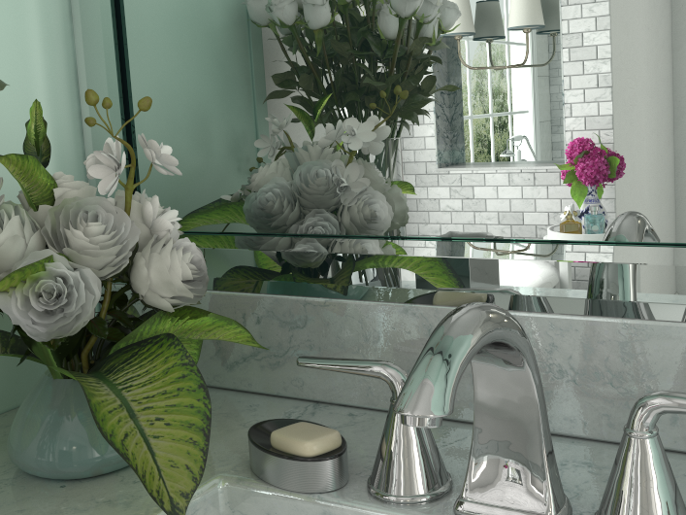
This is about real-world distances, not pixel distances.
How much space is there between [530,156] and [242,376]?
49 cm

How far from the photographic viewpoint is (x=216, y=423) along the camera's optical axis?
41.2 inches

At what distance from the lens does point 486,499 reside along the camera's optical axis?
761 millimetres

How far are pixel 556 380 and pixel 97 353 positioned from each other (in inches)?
19.7

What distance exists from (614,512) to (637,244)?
0.92 feet

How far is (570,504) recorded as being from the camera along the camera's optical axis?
76 cm

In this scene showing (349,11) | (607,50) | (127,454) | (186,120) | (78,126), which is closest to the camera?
(127,454)

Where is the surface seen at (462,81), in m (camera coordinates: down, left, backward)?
(-0.19, -0.13, -0.93)

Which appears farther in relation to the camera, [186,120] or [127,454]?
[186,120]

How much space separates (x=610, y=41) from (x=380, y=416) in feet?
1.63

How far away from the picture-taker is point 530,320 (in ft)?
3.03

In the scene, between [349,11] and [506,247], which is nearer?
[506,247]

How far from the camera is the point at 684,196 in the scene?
2.73 feet

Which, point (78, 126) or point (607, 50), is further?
point (78, 126)

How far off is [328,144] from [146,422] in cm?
40

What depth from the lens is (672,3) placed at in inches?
31.6

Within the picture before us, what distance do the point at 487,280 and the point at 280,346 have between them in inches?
11.9

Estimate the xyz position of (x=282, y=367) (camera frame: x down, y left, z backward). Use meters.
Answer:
(0.14, 0.08, -1.11)

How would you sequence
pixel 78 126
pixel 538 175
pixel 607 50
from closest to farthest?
pixel 607 50 < pixel 538 175 < pixel 78 126

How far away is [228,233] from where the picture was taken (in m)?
1.14

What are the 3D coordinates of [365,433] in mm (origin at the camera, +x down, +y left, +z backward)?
(197, -25, -980)

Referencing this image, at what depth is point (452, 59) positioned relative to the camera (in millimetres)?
930

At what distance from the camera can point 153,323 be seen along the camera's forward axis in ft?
3.03
